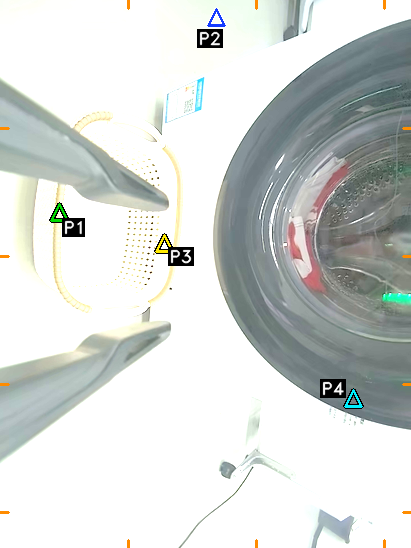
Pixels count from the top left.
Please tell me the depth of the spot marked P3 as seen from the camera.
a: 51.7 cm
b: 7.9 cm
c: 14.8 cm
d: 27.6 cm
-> a: 51.7 cm
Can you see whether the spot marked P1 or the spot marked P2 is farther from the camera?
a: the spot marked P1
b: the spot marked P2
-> b: the spot marked P2
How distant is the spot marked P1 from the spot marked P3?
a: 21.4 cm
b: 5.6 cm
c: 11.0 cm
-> a: 21.4 cm
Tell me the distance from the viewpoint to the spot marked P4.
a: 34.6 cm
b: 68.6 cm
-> a: 34.6 cm
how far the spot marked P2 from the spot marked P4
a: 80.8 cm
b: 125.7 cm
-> a: 80.8 cm
